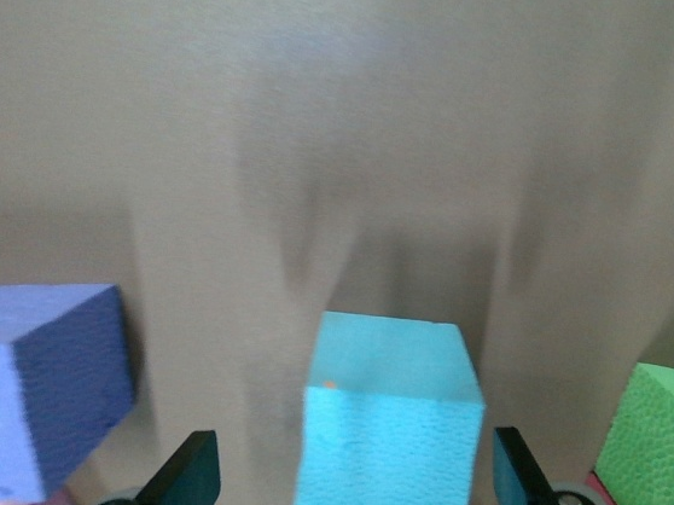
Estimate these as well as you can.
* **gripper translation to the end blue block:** Right 1.1 centimetres, then up 2.0 centimetres, then back 2.4 centimetres.
